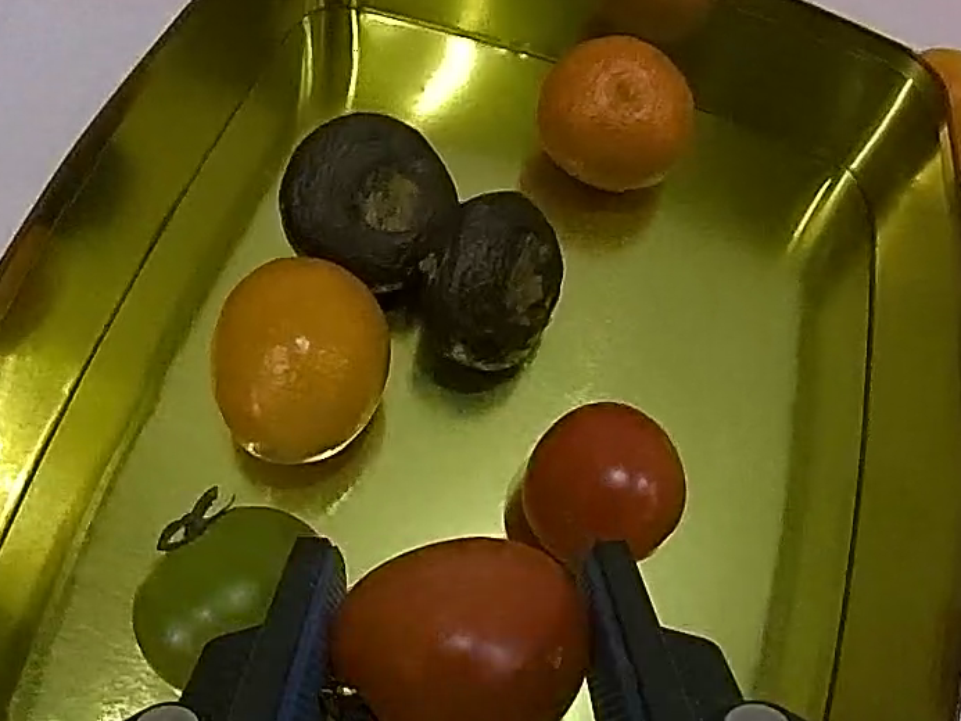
(1) Grasp planning: width of the orange @ (302, 339)? In centimeters, please.
Solution: 3.4
(2) How far is the red tomato @ (603, 477) located from the green fruit @ (218, 570)? In centimeters, please.
Solution: 6.9
